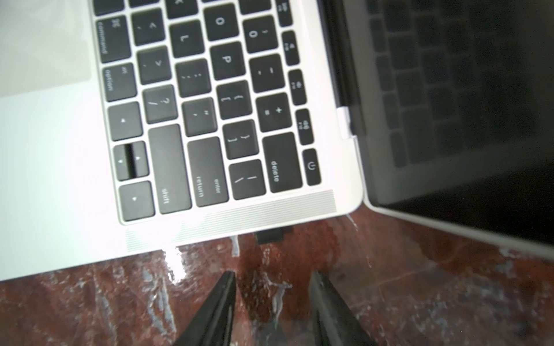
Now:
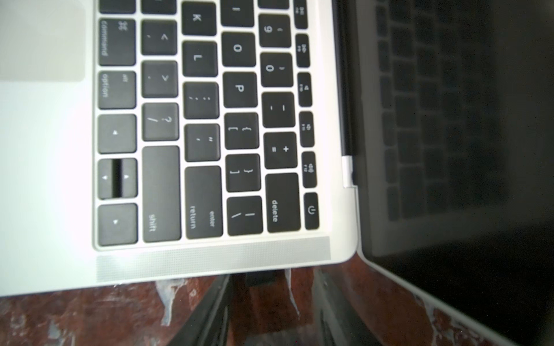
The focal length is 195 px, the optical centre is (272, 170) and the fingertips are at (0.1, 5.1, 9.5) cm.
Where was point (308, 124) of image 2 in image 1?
[298, 82]
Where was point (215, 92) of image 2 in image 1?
[204, 67]
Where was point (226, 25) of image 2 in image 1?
[206, 1]
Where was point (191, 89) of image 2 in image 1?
[183, 69]
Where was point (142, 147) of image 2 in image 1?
[148, 130]
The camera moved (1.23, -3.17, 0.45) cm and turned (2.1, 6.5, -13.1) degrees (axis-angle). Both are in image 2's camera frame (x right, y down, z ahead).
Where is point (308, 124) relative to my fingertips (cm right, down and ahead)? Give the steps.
In image 1: (298, 82)
Lens distortion: small, but non-square pixels can throw off triangulation
Depth by eye ≈ 9.7 cm
Right of the camera ≈ 1.8 cm
Down from the camera ≈ -2.1 cm
From the fingertips = (right, down, depth) - fingertips = (1.8, -2.1, 9.7) - (0.1, 5.1, 9.5) = (1.7, -7.2, 0.2) cm
Would the fingertips close on that exact spot? no
